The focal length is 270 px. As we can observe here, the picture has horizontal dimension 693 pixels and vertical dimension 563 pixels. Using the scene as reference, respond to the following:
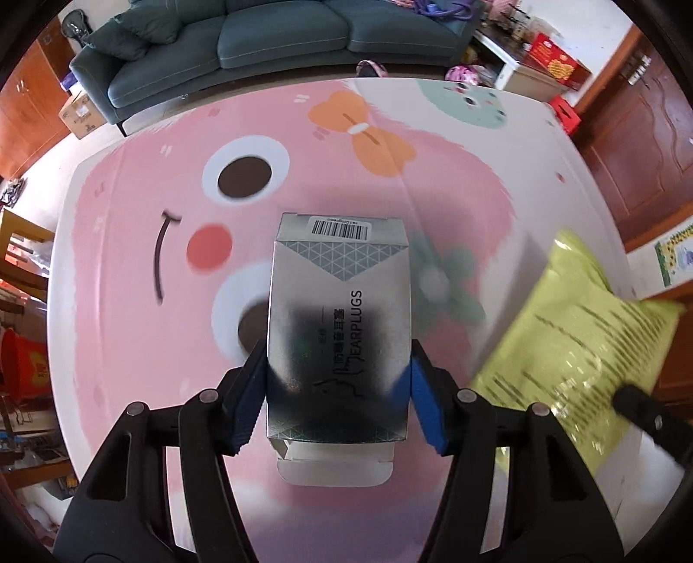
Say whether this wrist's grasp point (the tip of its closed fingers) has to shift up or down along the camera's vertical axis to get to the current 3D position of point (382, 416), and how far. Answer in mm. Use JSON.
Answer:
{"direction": "down", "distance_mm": 21}

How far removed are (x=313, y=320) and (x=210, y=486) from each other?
71 mm

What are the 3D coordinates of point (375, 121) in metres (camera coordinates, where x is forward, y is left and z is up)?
(0.197, -0.028, 0.127)

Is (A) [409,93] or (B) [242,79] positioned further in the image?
(B) [242,79]

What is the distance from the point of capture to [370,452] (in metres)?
0.098

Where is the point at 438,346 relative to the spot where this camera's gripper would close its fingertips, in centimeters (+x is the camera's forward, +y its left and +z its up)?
(1.6, -5.7, -0.8)

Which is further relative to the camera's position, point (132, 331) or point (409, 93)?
point (409, 93)

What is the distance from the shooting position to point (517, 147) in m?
0.206

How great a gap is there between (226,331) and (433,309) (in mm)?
123

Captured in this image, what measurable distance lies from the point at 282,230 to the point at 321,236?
0.72 inches

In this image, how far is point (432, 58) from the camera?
1063mm

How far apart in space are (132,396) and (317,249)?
0.161 meters

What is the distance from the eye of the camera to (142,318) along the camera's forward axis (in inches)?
5.53

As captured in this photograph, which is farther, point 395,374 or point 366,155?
point 366,155

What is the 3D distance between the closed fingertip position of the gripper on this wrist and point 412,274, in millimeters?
62

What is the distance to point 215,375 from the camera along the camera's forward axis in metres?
0.134

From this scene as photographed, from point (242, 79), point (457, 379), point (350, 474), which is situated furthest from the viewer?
point (242, 79)

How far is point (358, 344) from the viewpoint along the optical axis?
0.100 meters

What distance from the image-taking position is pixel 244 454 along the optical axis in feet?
0.398

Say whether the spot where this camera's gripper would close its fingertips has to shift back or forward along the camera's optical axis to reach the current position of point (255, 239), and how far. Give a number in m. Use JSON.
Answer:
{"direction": "forward", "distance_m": 0.029}

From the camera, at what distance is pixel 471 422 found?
0.060m

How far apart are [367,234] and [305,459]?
105 mm

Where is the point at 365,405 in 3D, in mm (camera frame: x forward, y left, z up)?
(94, -9, -51)

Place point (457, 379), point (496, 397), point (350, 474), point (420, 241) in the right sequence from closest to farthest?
point (350, 474) → point (496, 397) → point (457, 379) → point (420, 241)

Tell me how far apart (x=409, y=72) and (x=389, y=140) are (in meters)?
1.451

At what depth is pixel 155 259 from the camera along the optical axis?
15.3cm

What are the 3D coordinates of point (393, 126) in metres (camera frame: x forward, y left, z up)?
(0.197, -0.043, 0.123)
